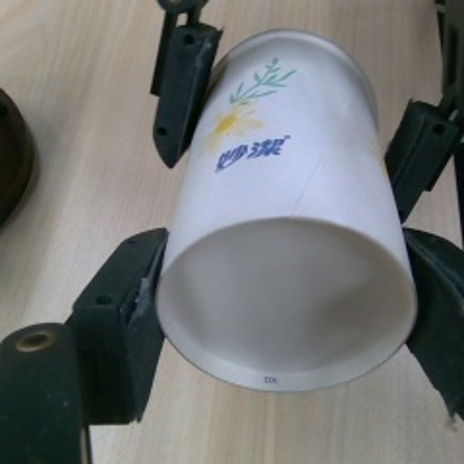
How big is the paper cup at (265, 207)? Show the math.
True span: about 8.6 cm
Endpoints: (232, 50), (305, 390)
Span in pixels = sqrt((305 - 232)^2 + (390 - 50)^2) = 348 px
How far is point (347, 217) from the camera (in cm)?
6.8
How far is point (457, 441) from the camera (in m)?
0.163
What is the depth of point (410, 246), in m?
0.084
